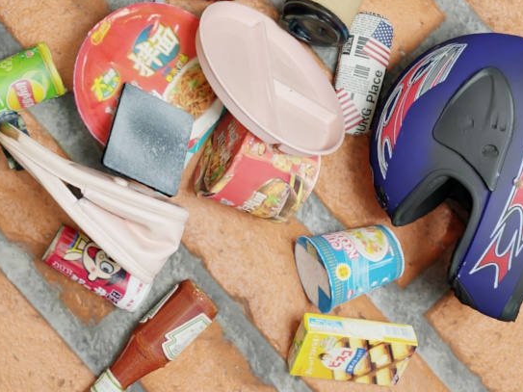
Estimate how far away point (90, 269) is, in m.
1.058
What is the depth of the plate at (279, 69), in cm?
106.8
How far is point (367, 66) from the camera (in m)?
1.126
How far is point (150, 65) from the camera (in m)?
1.062
